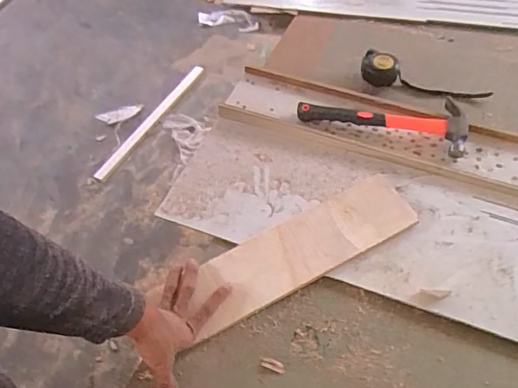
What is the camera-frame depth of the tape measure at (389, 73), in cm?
83.9
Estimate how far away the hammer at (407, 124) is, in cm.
79.5
